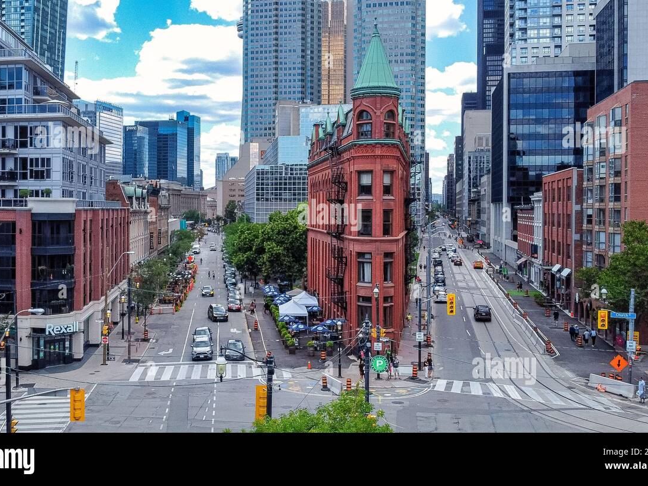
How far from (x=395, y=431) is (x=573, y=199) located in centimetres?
4879

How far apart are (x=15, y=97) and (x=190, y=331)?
2723 centimetres

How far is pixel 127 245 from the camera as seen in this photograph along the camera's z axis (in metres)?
70.8

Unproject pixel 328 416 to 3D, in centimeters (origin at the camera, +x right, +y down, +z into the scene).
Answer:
(11, 458, 1680)

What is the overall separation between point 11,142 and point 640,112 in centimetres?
5527

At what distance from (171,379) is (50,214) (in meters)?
15.9

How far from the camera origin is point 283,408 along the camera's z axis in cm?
3358

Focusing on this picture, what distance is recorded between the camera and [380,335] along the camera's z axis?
3900 cm

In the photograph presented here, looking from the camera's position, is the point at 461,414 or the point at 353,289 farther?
the point at 353,289

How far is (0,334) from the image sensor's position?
4587cm

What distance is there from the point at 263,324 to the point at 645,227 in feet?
116

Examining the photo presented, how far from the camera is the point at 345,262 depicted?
49.9 metres

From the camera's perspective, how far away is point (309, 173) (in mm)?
73142

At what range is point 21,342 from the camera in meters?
45.7

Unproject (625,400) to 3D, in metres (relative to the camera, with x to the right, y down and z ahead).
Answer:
(17.13, 8.95, 35.97)

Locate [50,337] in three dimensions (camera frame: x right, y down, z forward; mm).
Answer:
(-19895, 6846, 46430)

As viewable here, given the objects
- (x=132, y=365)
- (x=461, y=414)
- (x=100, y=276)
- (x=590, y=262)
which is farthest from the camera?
(x=590, y=262)

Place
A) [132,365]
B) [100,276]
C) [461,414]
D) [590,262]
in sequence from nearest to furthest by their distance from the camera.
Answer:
1. [461,414]
2. [132,365]
3. [100,276]
4. [590,262]

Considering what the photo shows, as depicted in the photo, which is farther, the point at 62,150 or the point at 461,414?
the point at 62,150

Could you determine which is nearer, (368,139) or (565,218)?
(368,139)

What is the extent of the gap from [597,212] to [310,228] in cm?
2993

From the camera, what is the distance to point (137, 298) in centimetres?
6279

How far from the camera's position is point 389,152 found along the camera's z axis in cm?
4718
